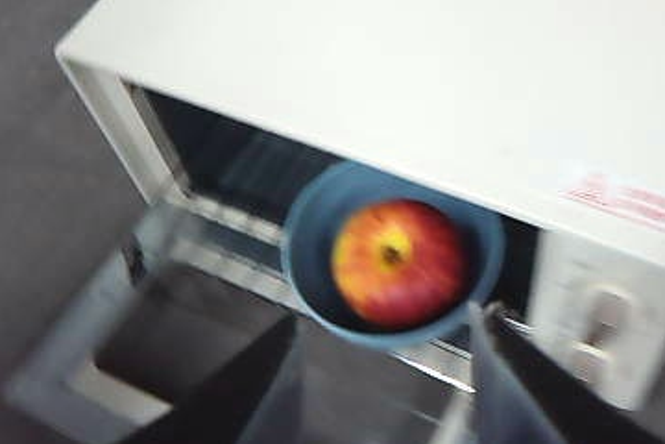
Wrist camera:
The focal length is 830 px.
Is the oven at [435, 43] rightward of where the gripper currently is? (yes/no)
=> Yes
Distance between end-effector fingertips and the round red-and-yellow apple at [398, 259]?
=> The fingertips are 12.1 inches from the round red-and-yellow apple at [398, 259].
how far do I still have to push forward to be even with the oven at [435, 43]
=> Approx. 12.6 inches.
